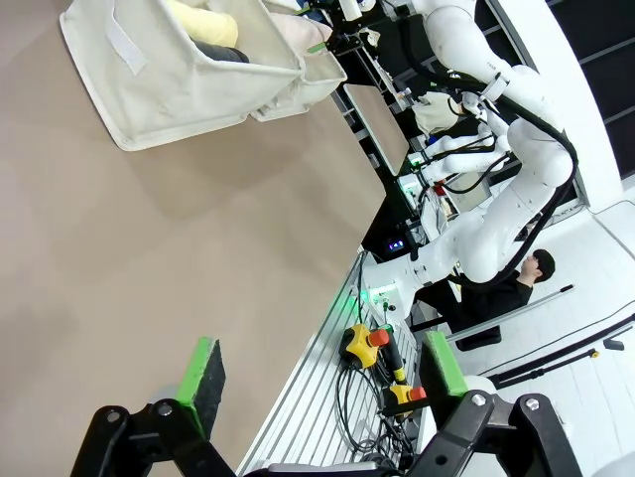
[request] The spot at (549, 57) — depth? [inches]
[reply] About 121.4 in.
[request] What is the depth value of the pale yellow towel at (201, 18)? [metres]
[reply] About 0.429 m.
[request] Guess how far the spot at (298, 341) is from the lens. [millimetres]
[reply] About 450 mm.
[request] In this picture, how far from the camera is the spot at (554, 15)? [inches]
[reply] About 115.8 in.
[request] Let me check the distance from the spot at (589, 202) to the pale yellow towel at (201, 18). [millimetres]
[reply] About 4555 mm.
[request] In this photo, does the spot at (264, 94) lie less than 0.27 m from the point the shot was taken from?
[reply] No.
